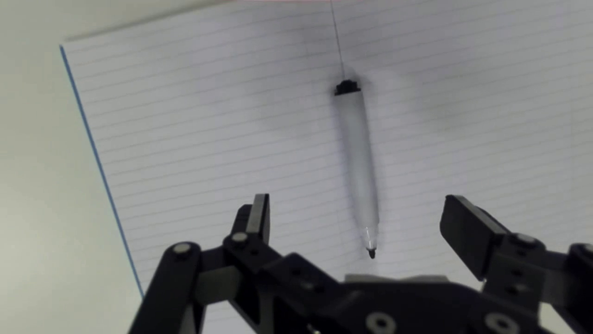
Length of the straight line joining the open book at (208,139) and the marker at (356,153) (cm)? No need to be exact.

10 cm

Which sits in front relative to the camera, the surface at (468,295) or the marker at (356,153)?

the surface at (468,295)

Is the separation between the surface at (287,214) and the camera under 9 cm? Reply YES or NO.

NO

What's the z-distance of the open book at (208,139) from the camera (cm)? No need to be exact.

21 cm

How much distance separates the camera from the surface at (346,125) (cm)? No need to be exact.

21 cm

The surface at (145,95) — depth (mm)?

208 mm

